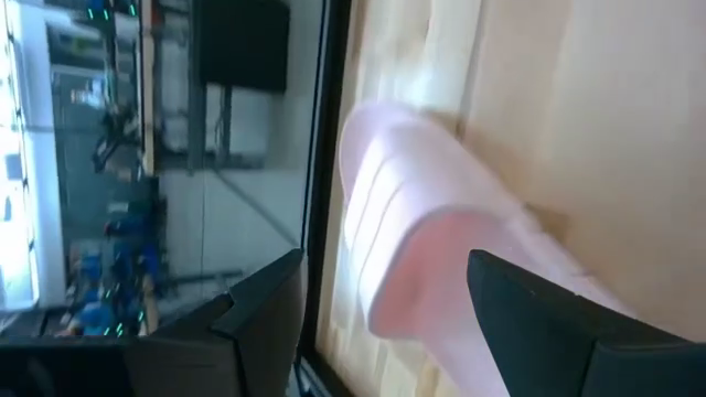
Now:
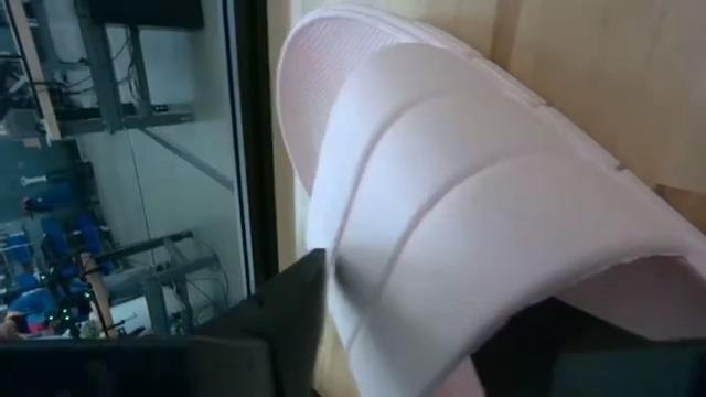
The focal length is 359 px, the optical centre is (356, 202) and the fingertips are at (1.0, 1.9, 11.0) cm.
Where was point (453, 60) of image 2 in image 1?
[431, 132]
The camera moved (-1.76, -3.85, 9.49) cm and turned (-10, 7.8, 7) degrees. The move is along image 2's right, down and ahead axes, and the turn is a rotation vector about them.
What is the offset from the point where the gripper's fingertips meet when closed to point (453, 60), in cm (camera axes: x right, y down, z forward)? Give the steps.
In image 1: (431, 132)
Lens distortion: small
Without the rotation = (431, 132) rotated by (10, -7.8, -7) degrees = (370, 60)
Parallax in x = 370 − 453 = -83 px
Pixels from centre = 370 − 356 = 14 px
Depth = (focal length × move right − pixels from centre × move ahead) / parallax = (359 × (-1.76) − 14 × 9.49) / (-83) = (-631.84 − 132.86) / (-83) = -764.7 / (-83) = 9.2 cm
Right of the camera = (x − centre x) × depth / focal length = (453 − 356) × 9.2 / 359 = 2.5 cm
Down from the camera = (y − centre y) × depth / focal length = (60 − 202) × 9.2 / 359 = -3.6 cm
Offset = (right, down, depth) − fingertips = (2.5, -3.6, 9.2) − (1.0, 1.9, 11.0) = (1.5, -5.5, -1.8) cm
Between the fingers? no
